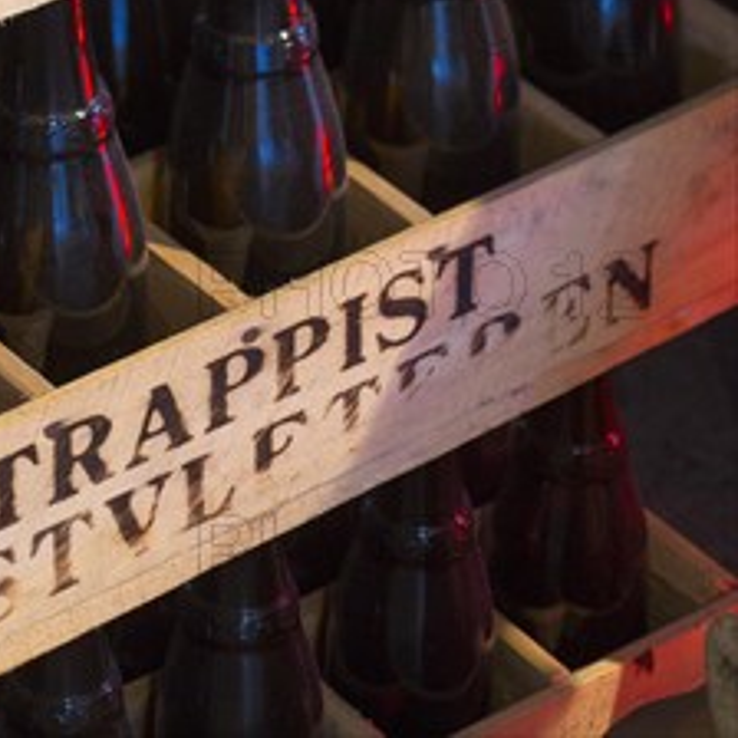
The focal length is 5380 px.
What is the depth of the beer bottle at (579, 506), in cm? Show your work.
Edge pixels: (559, 398), (577, 668)
Real span ≈ 9.4 cm
Apparent span = √((577 − 559)² + (668 − 398)²) = 271 px
Distance from the camera = focal length × real span / apparent span = 5380 × 9.4 / 271 = 186.6 cm
